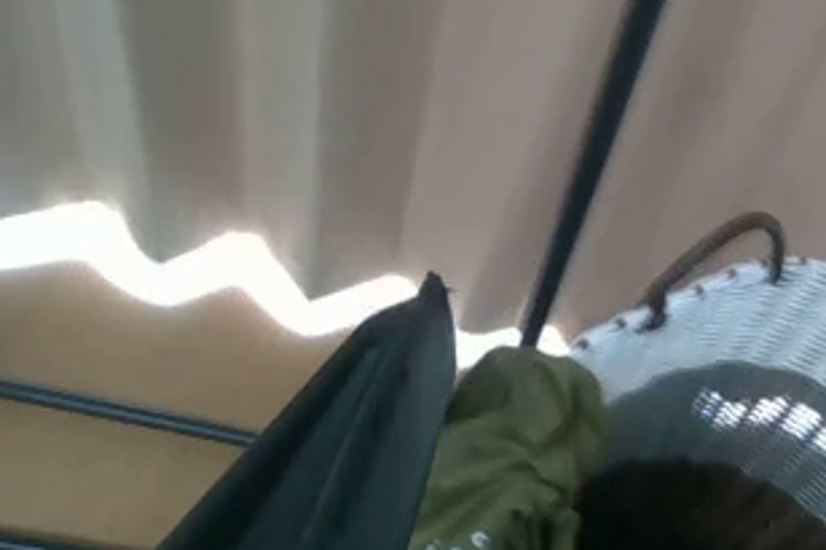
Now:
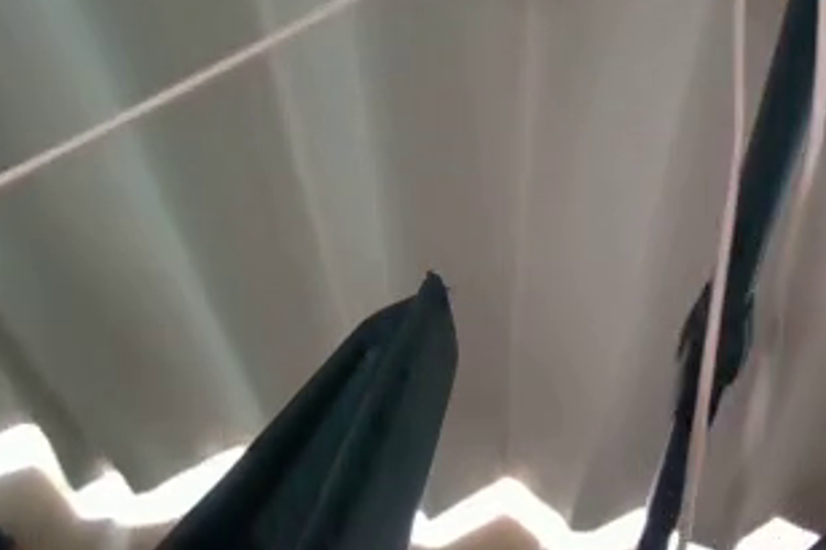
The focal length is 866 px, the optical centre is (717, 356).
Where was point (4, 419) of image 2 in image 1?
out of view
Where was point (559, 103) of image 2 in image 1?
out of view
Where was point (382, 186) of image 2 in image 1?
out of view
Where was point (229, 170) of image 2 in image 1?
out of view
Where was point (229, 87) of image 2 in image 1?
out of view
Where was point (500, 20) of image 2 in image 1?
out of view
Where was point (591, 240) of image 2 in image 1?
out of view
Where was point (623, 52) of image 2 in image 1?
out of view
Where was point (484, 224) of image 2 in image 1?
out of view
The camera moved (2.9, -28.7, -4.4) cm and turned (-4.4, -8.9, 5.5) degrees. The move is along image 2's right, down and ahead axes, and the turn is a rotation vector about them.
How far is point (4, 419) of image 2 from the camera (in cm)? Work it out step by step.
Same point in image 1: out of view, so can't triangulate
Depth ≈ 96.0 cm
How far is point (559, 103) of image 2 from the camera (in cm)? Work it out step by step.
Same point in image 1: out of view, so can't triangulate
Depth ≈ 66.3 cm
